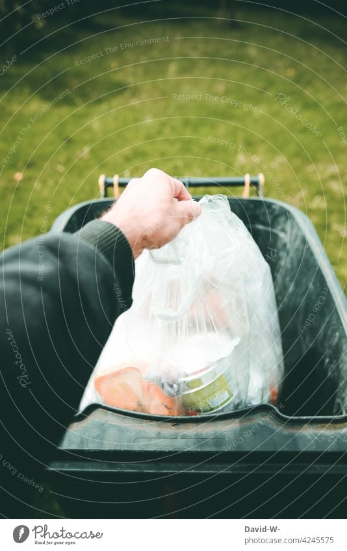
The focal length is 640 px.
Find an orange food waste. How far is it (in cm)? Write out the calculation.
Position in the image: (134, 392)
Endpoints: (95, 378), (180, 409)
Size in pixels = √((180 - 95)² + (409 - 378)²) = 90 px
Physical size ≈ 12.1 cm
Distance from the camera = focal length · physical size / size in pixels = 640 · 12.1 / 90 = 86.0 cm
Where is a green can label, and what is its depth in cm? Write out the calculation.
Position in the image: (207, 396)
Endpoints: (182, 404), (230, 389)
Size in pixels = √((230 - 182)² + (404 - 389)²) = 50 px
Physical size ≈ 6.7 cm
Distance from the camera = focal length · physical size / size in pixels = 640 · 6.7 / 50 = 85.8 cm
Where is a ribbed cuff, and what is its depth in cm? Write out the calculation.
Position in the image: (112, 252)
Endpoints: (93, 220), (130, 304)
Size in pixels = √((130 - 93)² + (304 - 220)²) = 92 px
Physical size ≈ 10.4 cm
Distance from the camera = focal length · physical size / size in pixels = 640 · 10.4 / 92 = 72.3 cm
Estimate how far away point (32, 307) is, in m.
0.637
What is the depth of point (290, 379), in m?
1.052
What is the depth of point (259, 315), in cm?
99.7
